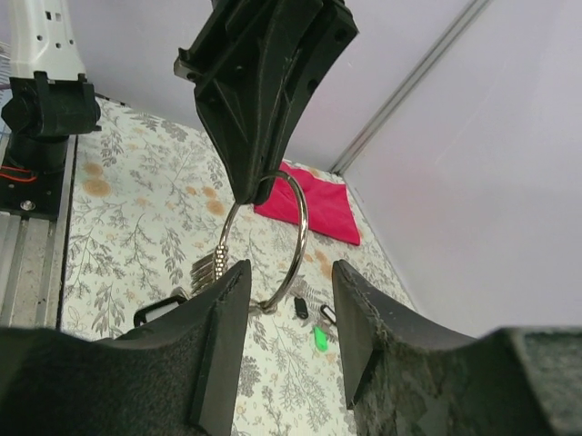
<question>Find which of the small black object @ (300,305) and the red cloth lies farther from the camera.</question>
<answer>the red cloth</answer>
